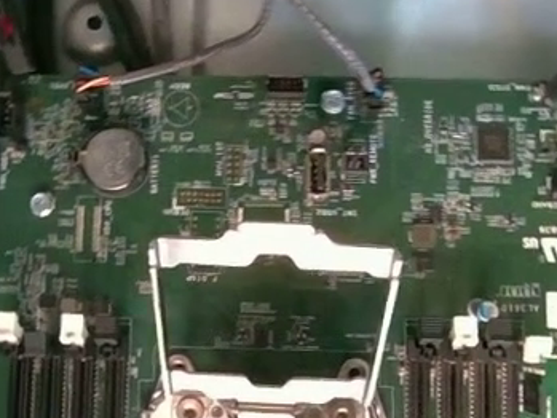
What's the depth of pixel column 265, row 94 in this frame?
21.1 centimeters.
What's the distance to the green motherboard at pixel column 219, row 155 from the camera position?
20.8 centimeters.
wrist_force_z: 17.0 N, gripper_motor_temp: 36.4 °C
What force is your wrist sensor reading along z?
17.0 N
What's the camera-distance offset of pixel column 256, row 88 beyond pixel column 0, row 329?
3.4 centimeters.
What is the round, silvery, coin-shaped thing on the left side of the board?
It's a coin cell battery.
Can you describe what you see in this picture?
I see a computer circuit board from above, with a metal processor bracket in the middle, dark memory slots at the lower corners, and cables plugged in along the top edge.
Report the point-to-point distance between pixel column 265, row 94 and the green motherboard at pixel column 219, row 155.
2.5 centimeters.
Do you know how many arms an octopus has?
An octopus has eight arms.
